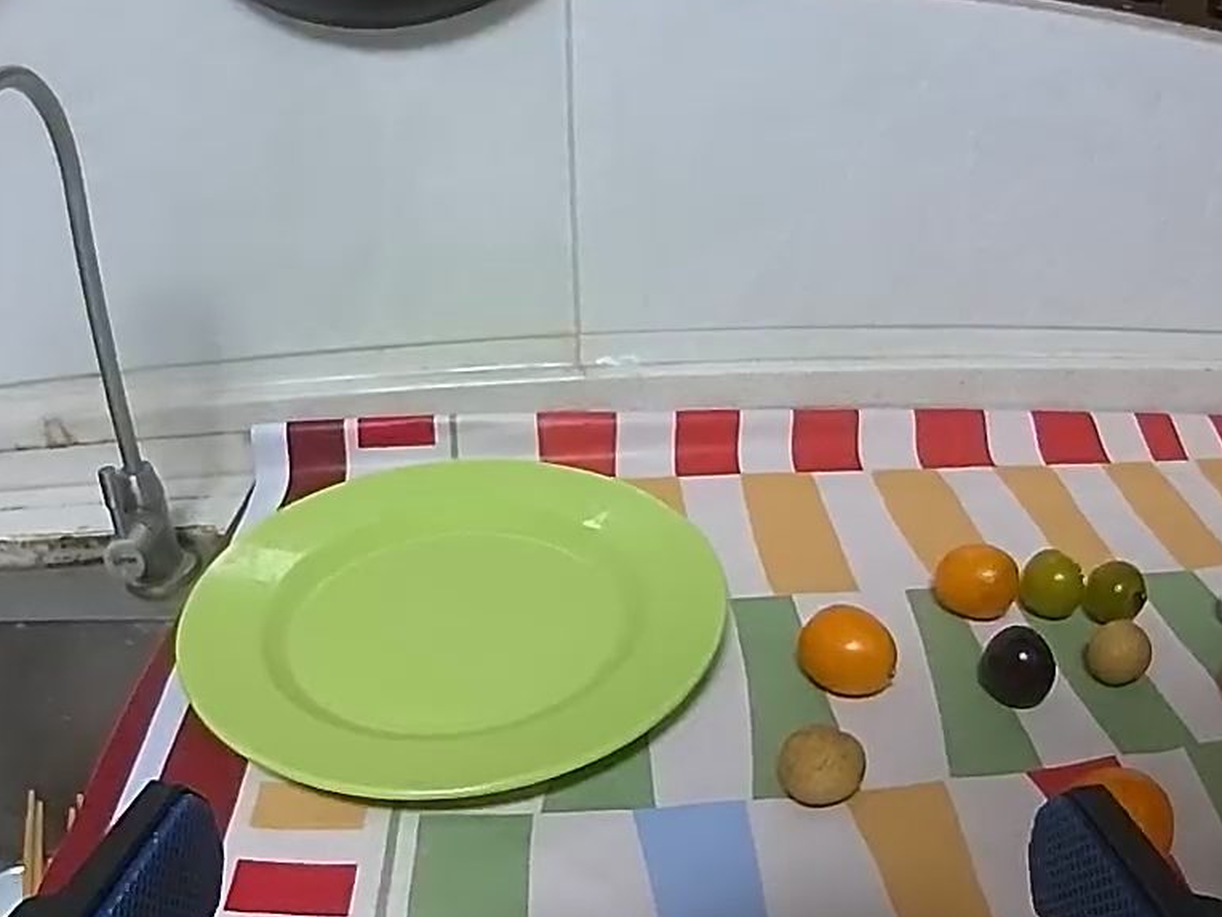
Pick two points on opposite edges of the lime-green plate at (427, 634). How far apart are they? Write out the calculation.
Physical span ≈ 21.7 cm
Edge pixels: (176, 665), (725, 596)
Apparent span = √((725 - 176)² + (665 - 596)²) = 553 px
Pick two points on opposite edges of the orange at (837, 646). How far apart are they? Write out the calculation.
Physical span ≈ 3.8 cm
Edge pixels: (803, 629), (893, 674)
Apparent span = √((893 - 803)² + (674 - 629)²) = 101 px
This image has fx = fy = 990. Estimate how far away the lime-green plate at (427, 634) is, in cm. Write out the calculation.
Distance = focal length × physical span / apparent span = 990 × 21.7 / 553 = 38.8 cm
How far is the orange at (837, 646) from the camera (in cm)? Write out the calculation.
Distance = focal length × physical span / apparent span = 990 × 3.8 / 101 = 37.2 cm
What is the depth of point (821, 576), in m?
0.430
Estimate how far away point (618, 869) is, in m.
0.293
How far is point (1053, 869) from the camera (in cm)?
10.0
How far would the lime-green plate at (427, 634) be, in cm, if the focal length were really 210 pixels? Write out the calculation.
Distance = focal length × physical span / apparent span = 210 × 21.7 / 553 = 8.2 cm
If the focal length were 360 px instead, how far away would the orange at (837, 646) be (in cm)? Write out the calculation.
Distance = focal length × physical span / apparent span = 360 × 3.8 / 101 = 13.5 cm
